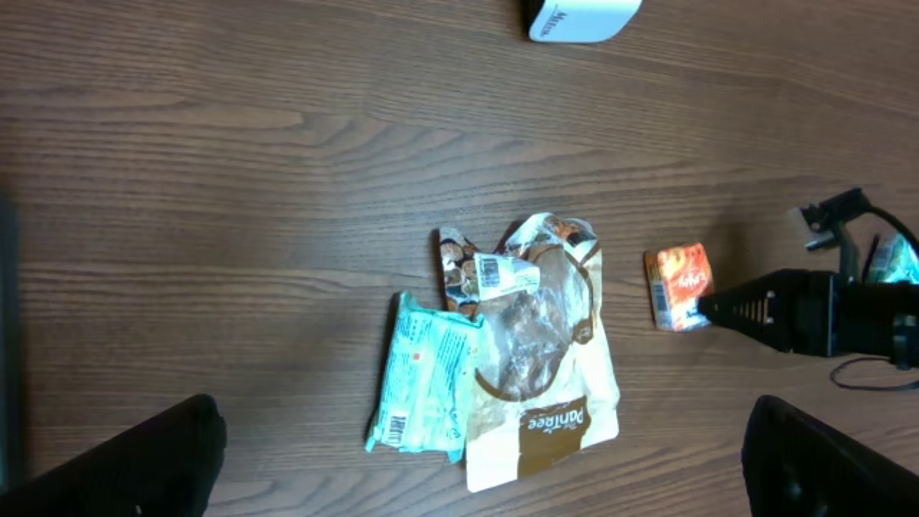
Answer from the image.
Q: How far is the small orange box at <678, 267> from the soft teal-and-white Kleenex tissue packet at <425, 397> in centimeters?
A: 25.7 cm
Q: To pick up the small orange box at <678, 267>, how wide is it across in centimeters?
A: 5.8 cm
